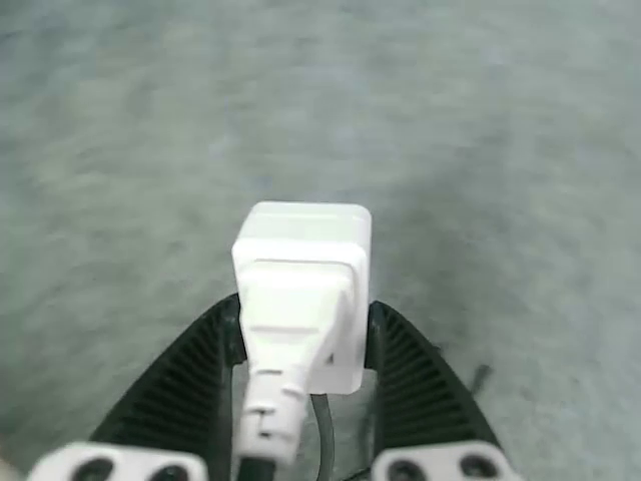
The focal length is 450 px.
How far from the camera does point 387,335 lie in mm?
114

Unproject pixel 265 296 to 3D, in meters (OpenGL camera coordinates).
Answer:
(-0.016, -0.014, -0.111)

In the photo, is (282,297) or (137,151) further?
(137,151)

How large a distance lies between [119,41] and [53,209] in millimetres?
87

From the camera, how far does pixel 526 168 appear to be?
0.953ft

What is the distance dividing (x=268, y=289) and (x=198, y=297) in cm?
15.2

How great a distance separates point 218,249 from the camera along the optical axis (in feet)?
0.814

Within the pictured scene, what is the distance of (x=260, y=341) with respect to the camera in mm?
103

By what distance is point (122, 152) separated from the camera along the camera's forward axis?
0.734 feet

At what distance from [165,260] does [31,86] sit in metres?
0.101

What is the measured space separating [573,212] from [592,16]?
123 millimetres

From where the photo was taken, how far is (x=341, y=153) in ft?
0.834

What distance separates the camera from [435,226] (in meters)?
0.283

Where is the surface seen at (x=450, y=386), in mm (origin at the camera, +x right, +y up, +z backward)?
(25, -30, -93)

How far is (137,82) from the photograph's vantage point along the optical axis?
0.716 ft

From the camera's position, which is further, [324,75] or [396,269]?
[396,269]

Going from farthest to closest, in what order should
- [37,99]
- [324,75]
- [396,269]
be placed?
[396,269] → [324,75] → [37,99]
